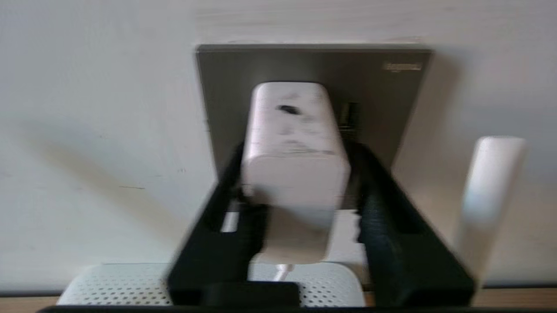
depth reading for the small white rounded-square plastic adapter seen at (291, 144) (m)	0.09
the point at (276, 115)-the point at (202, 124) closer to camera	point at (276, 115)
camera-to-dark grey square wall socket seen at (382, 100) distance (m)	0.12
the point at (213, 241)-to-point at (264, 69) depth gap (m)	0.03
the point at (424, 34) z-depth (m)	0.11
